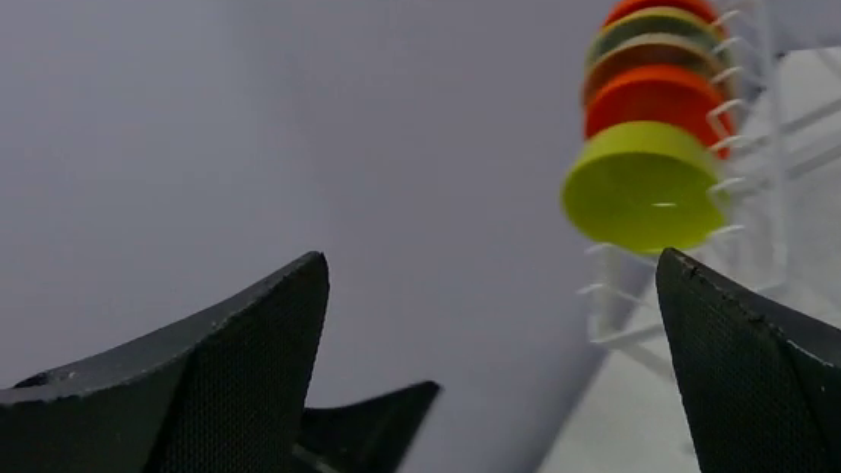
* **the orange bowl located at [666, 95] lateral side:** right
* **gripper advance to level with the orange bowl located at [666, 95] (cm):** 23.0
